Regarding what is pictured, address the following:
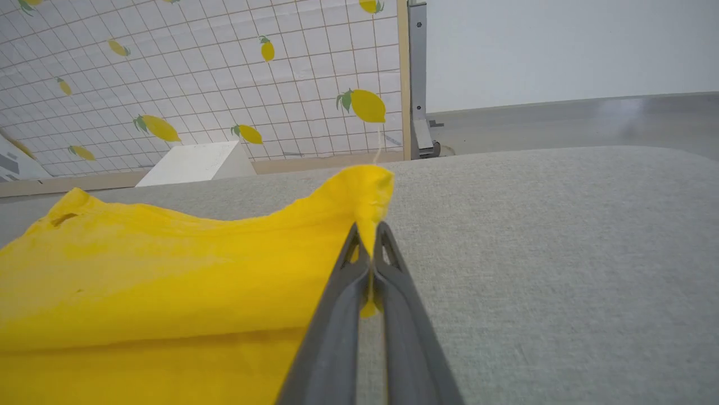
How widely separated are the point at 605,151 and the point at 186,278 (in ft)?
1.093

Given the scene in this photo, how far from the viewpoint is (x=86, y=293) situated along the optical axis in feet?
0.535

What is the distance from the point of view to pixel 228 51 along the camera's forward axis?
0.606 m

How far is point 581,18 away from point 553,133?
327 millimetres

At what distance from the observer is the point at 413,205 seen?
19.7cm

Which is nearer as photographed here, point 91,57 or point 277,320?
point 277,320

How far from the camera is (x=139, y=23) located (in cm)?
57.3

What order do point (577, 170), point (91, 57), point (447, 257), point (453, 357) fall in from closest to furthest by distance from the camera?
point (453, 357) → point (447, 257) → point (577, 170) → point (91, 57)

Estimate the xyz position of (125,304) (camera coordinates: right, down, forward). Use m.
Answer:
(-0.133, 0.059, 0.153)

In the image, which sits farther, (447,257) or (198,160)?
(198,160)

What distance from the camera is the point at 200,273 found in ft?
0.536

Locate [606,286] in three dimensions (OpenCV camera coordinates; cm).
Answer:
(12.4, 4.3, 13.6)

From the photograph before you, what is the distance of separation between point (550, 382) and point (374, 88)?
0.627 m

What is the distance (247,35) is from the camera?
0.580 m

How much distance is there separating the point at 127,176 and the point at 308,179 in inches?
38.87

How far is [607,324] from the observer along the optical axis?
12.2cm

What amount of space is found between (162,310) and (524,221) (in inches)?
8.54

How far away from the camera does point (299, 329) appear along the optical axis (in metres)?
0.141

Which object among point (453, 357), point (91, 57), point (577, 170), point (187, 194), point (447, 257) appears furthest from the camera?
point (91, 57)

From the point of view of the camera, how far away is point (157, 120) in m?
0.745

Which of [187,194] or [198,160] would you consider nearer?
[187,194]

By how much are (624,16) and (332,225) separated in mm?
939

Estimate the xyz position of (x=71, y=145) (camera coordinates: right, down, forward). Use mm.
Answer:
(-904, -175, 831)
